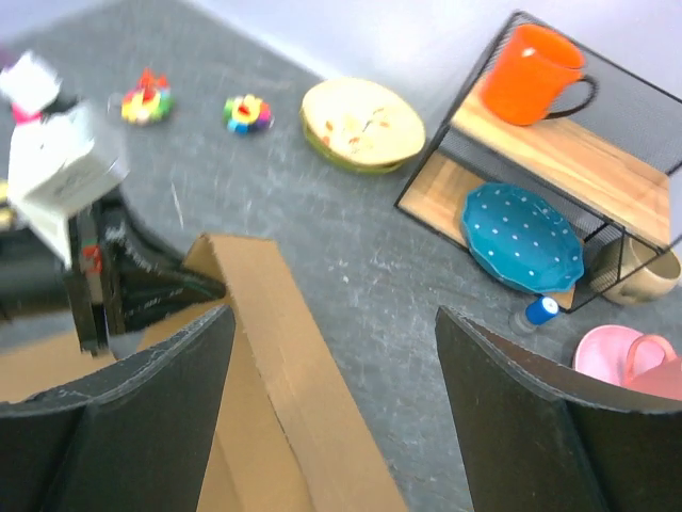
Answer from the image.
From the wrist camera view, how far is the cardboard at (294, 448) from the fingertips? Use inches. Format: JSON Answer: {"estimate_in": 4.2}
